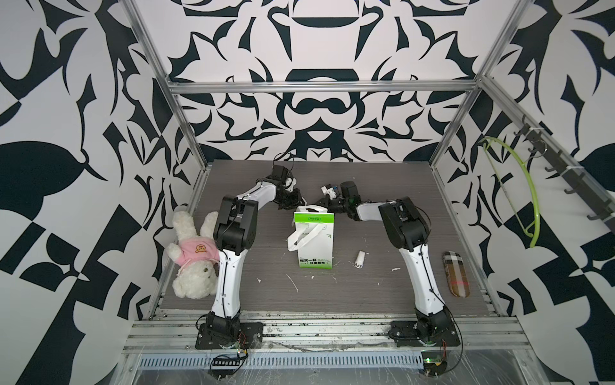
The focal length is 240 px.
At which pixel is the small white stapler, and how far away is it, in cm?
(358, 264), 88.7 cm
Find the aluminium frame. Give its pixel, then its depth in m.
(478, 85), 0.922 m
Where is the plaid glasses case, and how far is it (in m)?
(456, 271), 0.851 m
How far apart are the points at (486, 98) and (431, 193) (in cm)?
43.5
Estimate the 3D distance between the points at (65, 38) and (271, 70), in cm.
55.7
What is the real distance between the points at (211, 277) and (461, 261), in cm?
87.9
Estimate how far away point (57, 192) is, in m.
0.541
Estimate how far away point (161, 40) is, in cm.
83.3
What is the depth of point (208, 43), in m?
0.835
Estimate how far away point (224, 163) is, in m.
1.245
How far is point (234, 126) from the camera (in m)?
1.107
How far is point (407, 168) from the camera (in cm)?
124.4
